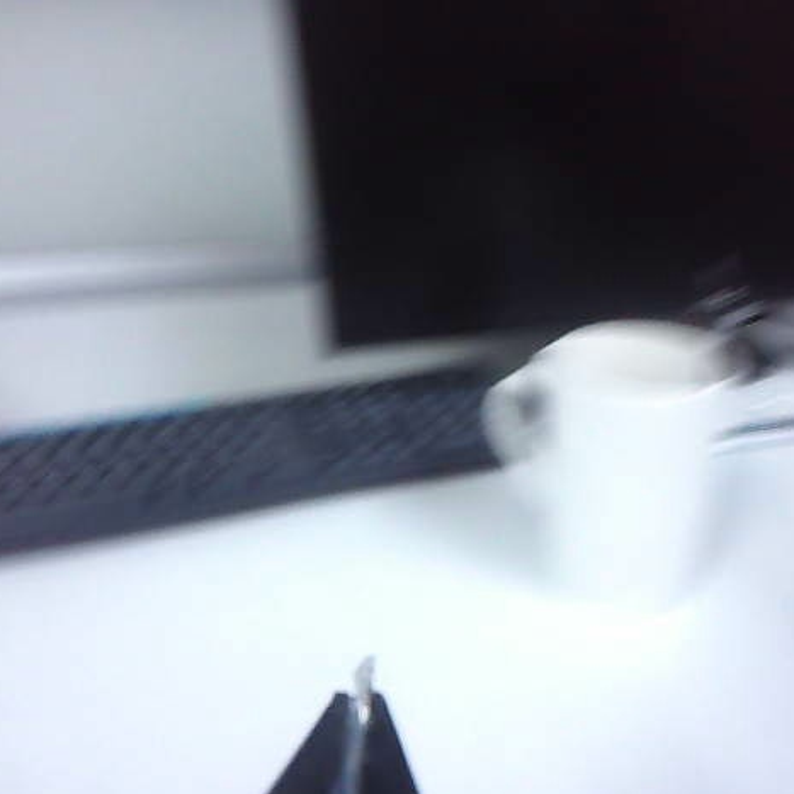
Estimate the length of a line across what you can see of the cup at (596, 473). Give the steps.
Real span ≈ 13.5 cm
Edges: (576, 592), (623, 321)
Span in pixels = √((623 - 576)² + (592 - 321)²) = 275 px
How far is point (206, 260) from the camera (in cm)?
59.6
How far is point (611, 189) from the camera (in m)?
0.470
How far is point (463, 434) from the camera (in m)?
0.479
